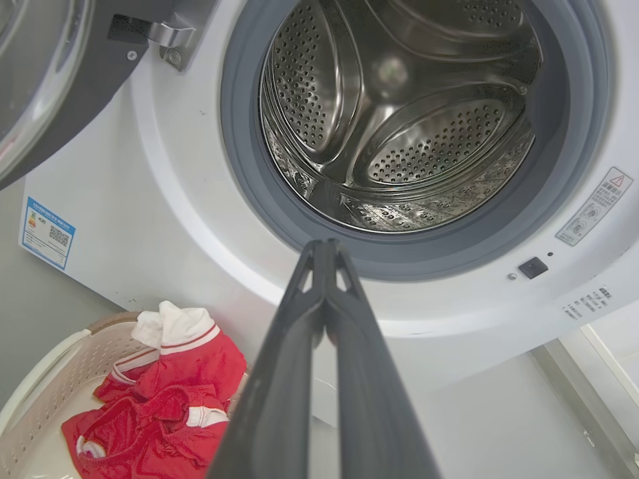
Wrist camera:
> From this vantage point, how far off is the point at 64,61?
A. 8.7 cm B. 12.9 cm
B. 12.9 cm
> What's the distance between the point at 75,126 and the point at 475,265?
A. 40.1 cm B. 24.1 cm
A. 40.1 cm
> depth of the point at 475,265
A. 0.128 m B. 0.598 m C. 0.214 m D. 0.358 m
D. 0.358 m
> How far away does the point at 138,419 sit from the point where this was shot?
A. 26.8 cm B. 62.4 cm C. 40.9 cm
C. 40.9 cm
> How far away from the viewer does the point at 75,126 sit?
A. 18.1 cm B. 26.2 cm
B. 26.2 cm
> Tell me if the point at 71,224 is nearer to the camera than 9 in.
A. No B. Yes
A. No
